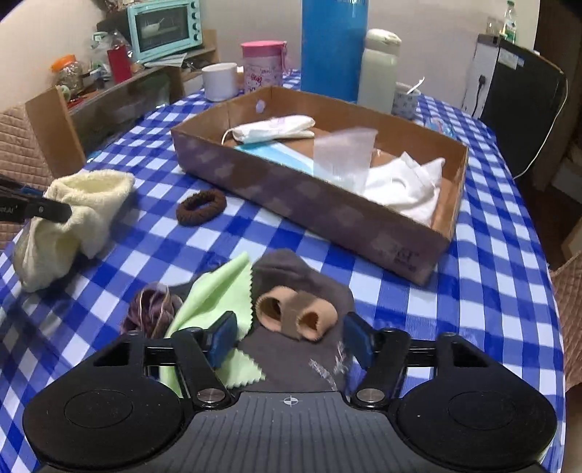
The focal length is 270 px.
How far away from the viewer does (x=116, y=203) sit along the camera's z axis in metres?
0.244

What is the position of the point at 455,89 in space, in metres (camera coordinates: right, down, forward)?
(0.722, -0.706, 0.865)

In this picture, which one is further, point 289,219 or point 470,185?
point 470,185

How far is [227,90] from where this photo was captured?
528mm

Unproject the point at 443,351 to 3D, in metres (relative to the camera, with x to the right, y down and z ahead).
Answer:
(0.049, 0.032, 0.072)

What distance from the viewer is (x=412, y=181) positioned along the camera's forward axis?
0.276 metres

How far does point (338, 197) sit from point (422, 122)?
43.1 centimetres

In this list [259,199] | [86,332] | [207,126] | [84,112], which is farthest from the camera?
[84,112]

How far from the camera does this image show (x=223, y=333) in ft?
0.345

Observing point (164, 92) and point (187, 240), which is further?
point (164, 92)

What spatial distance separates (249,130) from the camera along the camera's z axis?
0.361 metres

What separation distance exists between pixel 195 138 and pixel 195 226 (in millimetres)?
105

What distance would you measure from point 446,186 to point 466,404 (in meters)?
0.362

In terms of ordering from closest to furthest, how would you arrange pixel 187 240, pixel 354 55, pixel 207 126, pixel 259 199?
pixel 187 240 < pixel 259 199 < pixel 207 126 < pixel 354 55

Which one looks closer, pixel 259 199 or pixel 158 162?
pixel 259 199

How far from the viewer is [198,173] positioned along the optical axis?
1.077ft

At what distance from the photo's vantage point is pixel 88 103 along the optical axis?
61.8cm

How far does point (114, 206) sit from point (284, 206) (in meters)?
0.183

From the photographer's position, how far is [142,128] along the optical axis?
47.3cm

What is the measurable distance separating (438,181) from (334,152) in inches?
5.54

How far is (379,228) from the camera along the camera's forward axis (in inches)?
8.55

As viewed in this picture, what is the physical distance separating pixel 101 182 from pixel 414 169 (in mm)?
350

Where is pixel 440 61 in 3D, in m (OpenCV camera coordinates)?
(0.634, -0.803, 0.804)
